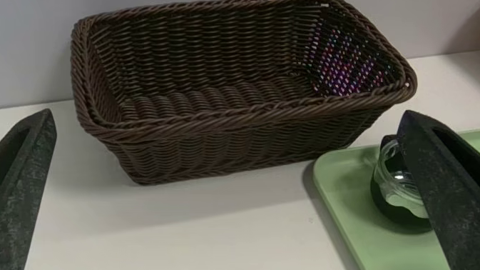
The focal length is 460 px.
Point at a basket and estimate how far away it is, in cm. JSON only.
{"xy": [229, 86], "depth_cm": 54.8}
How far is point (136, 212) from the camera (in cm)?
41.5
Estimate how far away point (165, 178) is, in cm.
43.1
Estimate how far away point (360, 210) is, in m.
0.41
